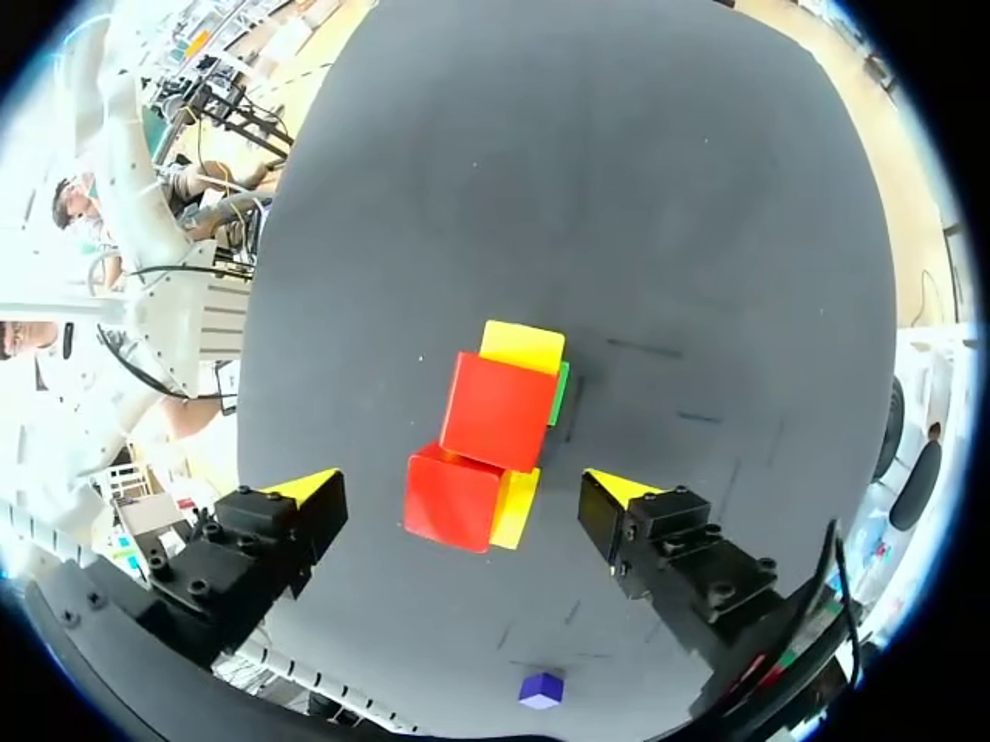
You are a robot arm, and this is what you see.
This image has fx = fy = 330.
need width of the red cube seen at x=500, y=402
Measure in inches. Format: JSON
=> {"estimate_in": 1.1}
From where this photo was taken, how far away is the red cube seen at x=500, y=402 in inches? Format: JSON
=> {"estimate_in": 3.6}
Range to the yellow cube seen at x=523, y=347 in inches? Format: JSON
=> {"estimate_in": 4.7}
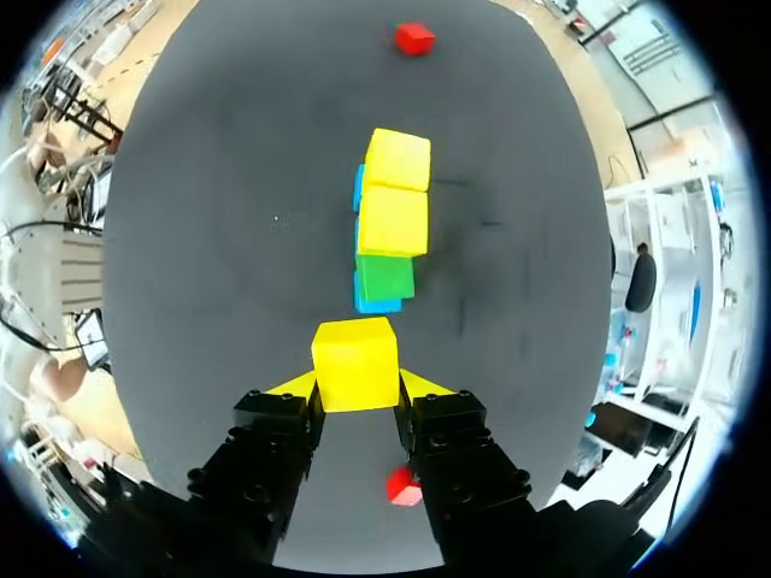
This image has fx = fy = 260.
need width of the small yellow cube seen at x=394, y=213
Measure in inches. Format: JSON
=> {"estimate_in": 1.3}
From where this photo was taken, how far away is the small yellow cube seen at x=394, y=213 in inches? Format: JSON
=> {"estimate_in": 4.5}
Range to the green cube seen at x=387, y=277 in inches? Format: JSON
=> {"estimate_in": 5.7}
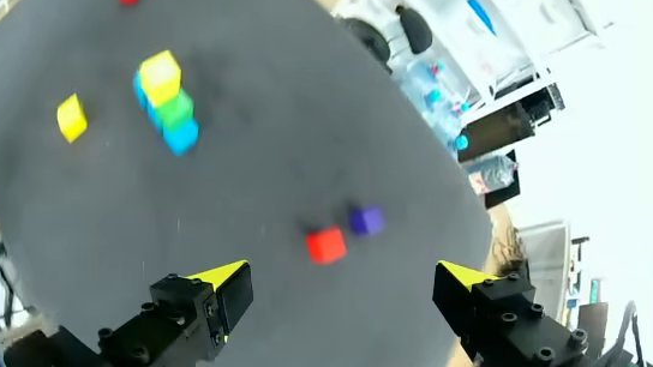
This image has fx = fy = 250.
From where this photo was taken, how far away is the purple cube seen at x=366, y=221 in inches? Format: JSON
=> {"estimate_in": 12.6}
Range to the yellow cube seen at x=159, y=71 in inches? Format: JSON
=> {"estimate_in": 6.4}
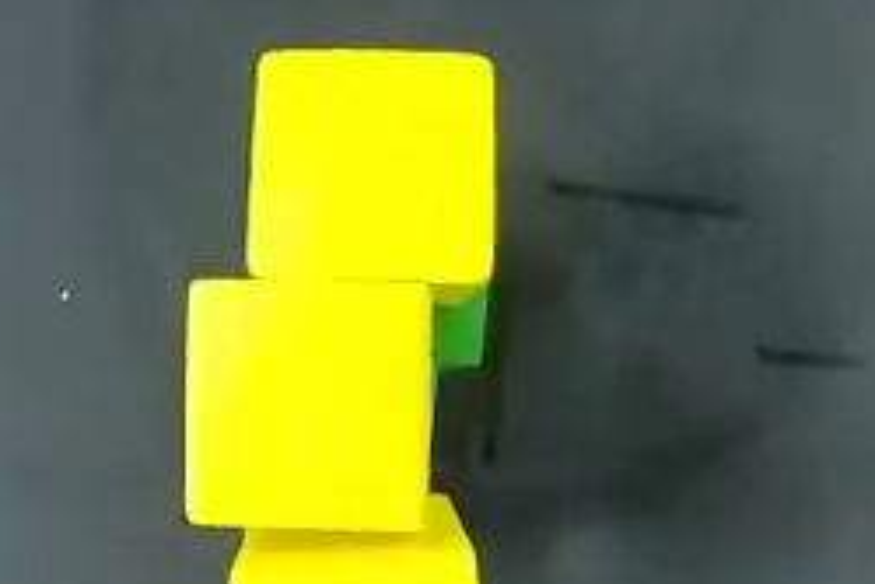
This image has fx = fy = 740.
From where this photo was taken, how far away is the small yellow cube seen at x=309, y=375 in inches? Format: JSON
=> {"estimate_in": 3.5}
